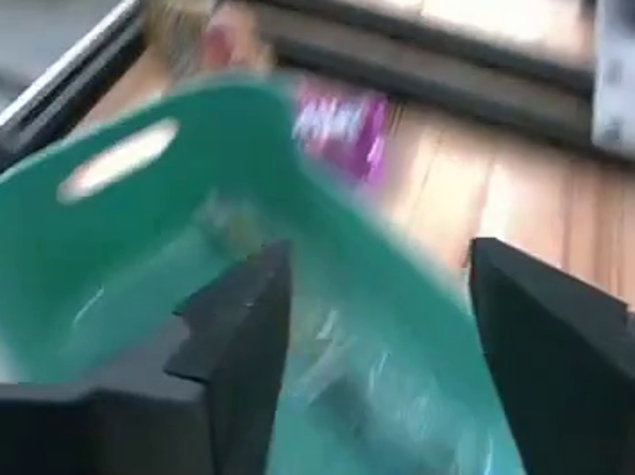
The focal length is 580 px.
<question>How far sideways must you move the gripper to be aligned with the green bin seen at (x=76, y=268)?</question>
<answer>Should be 4.9 inches left.</answer>
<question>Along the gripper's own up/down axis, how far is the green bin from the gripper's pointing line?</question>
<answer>Just 2.8 inches down.</answer>
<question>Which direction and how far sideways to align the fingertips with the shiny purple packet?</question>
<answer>0.4 inches left.</answer>
